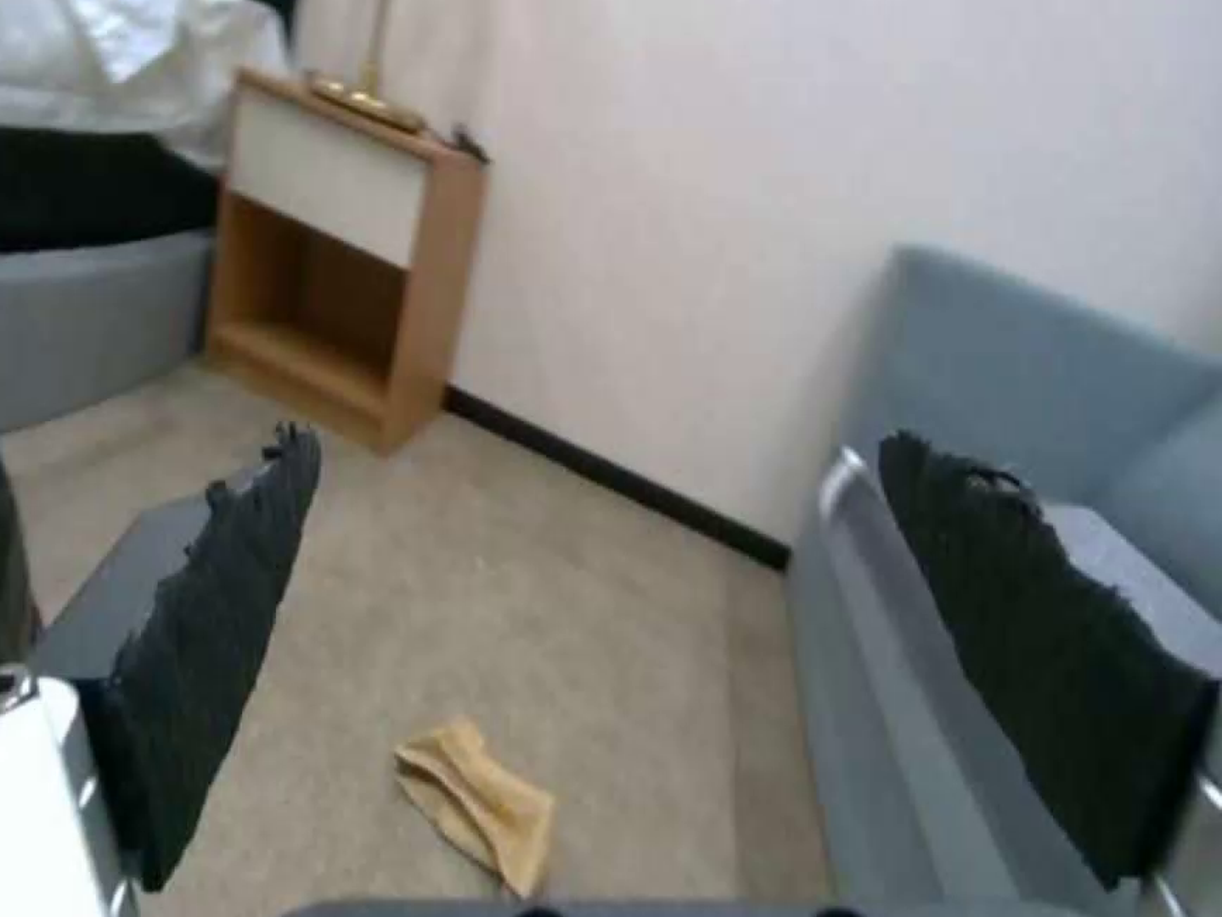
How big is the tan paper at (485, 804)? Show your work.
Physical size ≈ 17.1 cm
Edge pixels: (412, 738), (546, 860)
Size in pixels = √((546 − 412)² + (860 − 738)²) = 181 px
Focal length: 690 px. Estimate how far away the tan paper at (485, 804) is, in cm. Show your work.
Distance from the camera = focal length × physical size / size in pixels = 690 × 17.1 / 181 = 65.2 cm
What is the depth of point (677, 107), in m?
1.39
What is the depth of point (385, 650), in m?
0.88
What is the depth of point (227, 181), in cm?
125.9
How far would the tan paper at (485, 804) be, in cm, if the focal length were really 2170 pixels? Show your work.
Distance from the camera = focal length × physical size / size in pixels = 2170 × 17.1 / 181 = 205.0 cm
